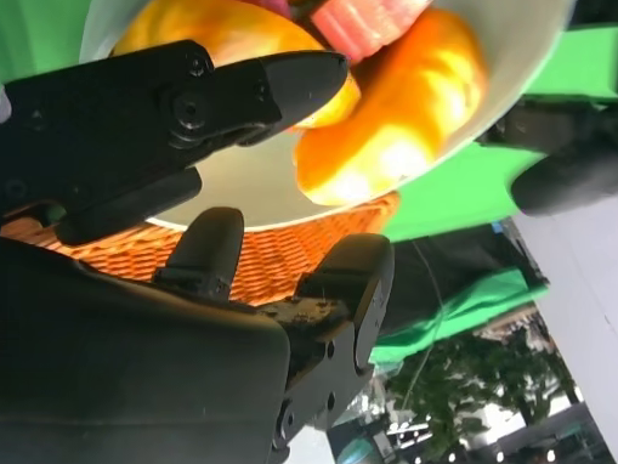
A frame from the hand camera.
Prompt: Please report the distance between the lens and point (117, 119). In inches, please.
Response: 2.9 inches.

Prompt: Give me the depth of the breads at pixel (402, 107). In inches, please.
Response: 7.9 inches.

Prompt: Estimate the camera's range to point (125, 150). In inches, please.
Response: 3.0 inches.

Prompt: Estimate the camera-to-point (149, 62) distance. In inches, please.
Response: 3.1 inches.

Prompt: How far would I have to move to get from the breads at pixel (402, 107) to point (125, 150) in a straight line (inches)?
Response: 5.9 inches.

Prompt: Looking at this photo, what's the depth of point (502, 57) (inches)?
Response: 8.3 inches.

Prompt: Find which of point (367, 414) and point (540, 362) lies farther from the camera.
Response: Point (540, 362).

